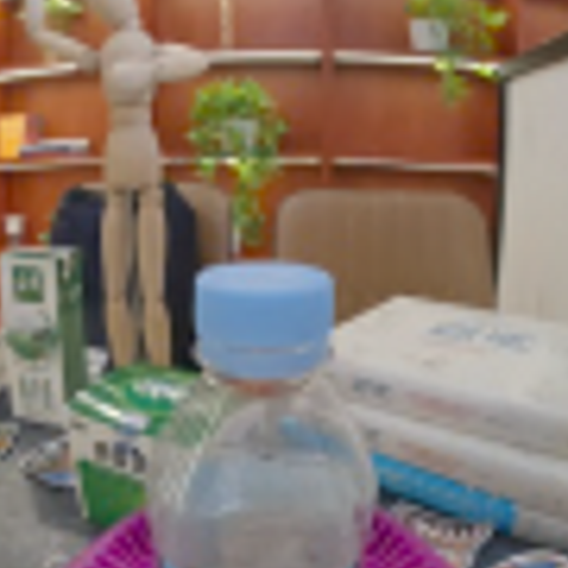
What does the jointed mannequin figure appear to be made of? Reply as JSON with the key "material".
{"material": "wood"}
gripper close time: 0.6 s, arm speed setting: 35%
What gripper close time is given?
The gripper close time is 0.6 s.
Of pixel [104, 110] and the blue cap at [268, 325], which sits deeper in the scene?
Pixel [104, 110].
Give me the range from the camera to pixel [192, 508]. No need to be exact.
11 cm.
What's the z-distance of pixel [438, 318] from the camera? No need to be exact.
40 cm.
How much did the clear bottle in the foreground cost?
Can't tell from the photo
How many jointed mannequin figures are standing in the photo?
Just one
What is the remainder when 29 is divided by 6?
Five
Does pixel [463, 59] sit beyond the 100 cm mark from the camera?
Yes.
